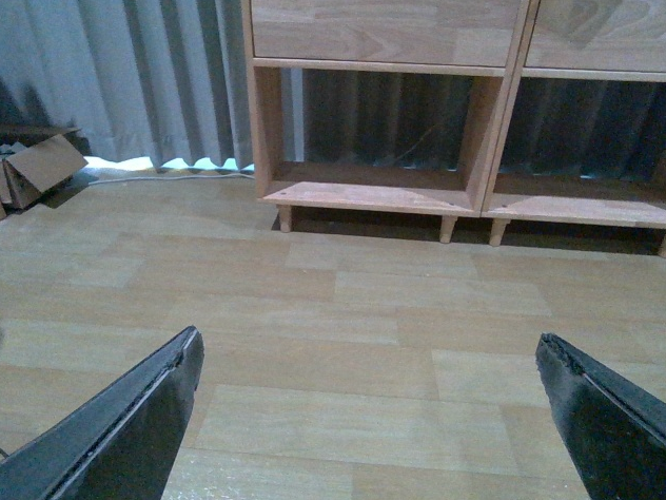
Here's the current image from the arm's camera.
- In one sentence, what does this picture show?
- It shows a room with a wood-look floor, pale wooden shelf units along the back, and two dark gripper fingers in the foreground.
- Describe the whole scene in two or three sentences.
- A wide stretch of light wood-look floor leads to wooden shelf units on short legs, with grey-blue curtains behind them. An open cardboard box sits at the left edge. Two dark, ribbed gripper fingers reach in from the bottom corners, with nothing held between them.
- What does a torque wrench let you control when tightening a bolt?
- It lets you control how much turning force is applied to the bolt.
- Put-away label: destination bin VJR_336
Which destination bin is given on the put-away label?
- The destination bin is VJR_336.
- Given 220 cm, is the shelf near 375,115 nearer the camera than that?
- Yes
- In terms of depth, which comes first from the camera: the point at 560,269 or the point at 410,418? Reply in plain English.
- Pretty sure it's the point at 410,418.
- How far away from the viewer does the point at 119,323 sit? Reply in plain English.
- I'd say 87.9 cm.
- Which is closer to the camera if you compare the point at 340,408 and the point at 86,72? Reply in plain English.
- Looks like the point at 340,408.
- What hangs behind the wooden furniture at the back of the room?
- Grey-blue curtains
